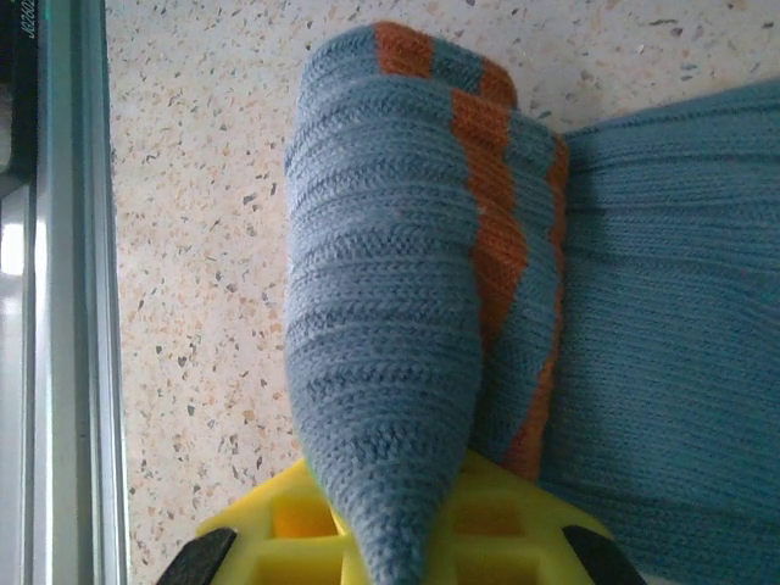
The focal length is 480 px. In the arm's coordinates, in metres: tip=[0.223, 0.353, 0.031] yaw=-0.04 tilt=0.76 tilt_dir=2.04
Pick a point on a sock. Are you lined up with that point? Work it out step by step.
Sock: pixel (427, 189)
Spot straight below the gripper: (436, 460)
Gap right in the image ≈ 0.016 m
Gap up in the image ≈ 0.049 m
Image right, in the arm's axes = (cos(yaw), sin(yaw)) = (cos(-0.04), sin(-0.04)) = (0.999, -0.040)
Image up, in the arm's axes = (-sin(yaw), cos(yaw)) = (0.040, 0.999)
Move = gap right × image right + gap up × image up = 0.016 × (0.999, -0.040) + 0.049 × (0.040, 0.999) = (0.018, 0.048) m
Goal = tip + move = (0.223, 0.353) + (0.018, 0.048) = (0.241, 0.401) m
Distance to move = √(0.018² + 0.048²) = 0.051 m
Lined up (within 0.02 m)? 0.051 ≥ 0.02, so no
